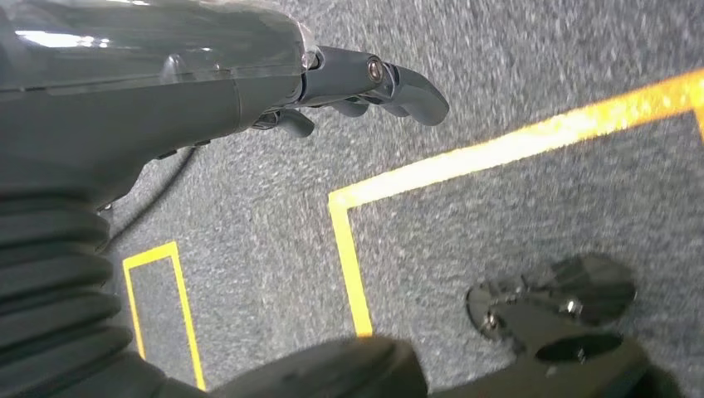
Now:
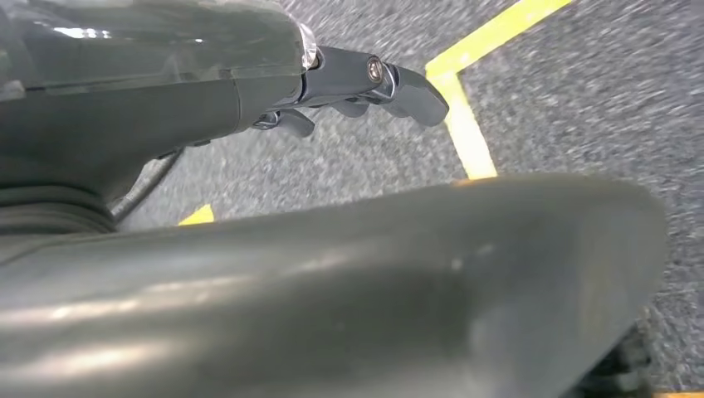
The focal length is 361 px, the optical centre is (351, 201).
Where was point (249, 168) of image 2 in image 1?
[256, 205]
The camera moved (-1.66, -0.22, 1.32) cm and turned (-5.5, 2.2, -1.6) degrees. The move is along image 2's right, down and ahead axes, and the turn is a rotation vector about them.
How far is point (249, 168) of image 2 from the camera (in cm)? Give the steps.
Match in image 1: (256, 205)
Lens distortion: small
Corrected for the turn = (256, 205) rotated by (5.5, -2.2, 1.6) degrees = (241, 167)
Parallax in x = 241 - 249 = -8 px, too small to triangulate
Depth by eye ≈ 58.0 cm
